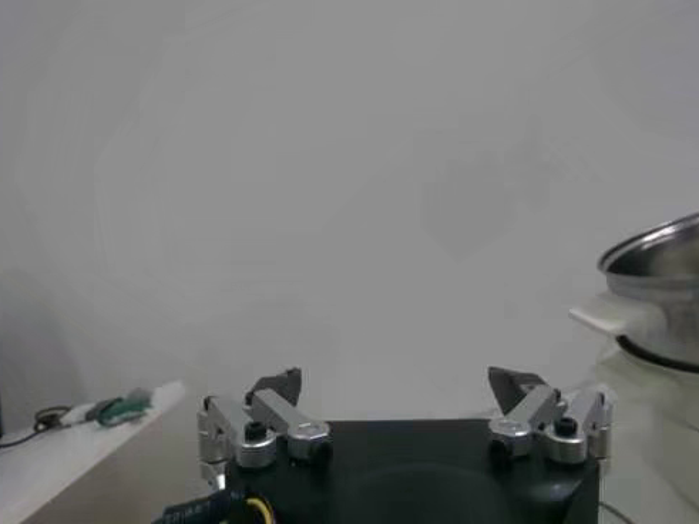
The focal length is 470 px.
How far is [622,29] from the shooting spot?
623 mm

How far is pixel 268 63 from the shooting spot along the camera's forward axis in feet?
2.241

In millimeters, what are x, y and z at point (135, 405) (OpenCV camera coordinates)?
(-240, 161, 533)

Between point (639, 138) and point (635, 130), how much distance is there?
0.013 metres

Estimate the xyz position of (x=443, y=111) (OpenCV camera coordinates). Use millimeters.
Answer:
(134, -213, 661)

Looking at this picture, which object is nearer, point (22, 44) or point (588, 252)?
point (588, 252)

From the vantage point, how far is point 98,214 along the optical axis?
28.76 inches

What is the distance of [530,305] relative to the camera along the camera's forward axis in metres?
0.671

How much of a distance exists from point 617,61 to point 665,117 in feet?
0.337

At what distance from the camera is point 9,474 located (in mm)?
454

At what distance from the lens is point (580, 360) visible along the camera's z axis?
0.670 m

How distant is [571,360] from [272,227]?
48.4 cm

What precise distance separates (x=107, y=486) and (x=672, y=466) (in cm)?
80.3

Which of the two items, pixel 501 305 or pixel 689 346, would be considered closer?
pixel 689 346

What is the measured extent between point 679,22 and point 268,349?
2.436 ft

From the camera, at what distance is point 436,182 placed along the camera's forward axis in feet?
2.198

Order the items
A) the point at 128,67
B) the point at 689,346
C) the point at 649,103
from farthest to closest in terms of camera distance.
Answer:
1. the point at 128,67
2. the point at 649,103
3. the point at 689,346

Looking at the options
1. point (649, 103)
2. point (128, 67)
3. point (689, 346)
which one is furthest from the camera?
point (128, 67)

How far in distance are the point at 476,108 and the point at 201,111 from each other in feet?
1.312

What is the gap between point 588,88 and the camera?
0.636 meters

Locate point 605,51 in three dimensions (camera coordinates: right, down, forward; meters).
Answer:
(0.355, -0.290, 0.628)

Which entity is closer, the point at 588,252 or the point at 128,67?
the point at 588,252

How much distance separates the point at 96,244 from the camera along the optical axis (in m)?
0.735
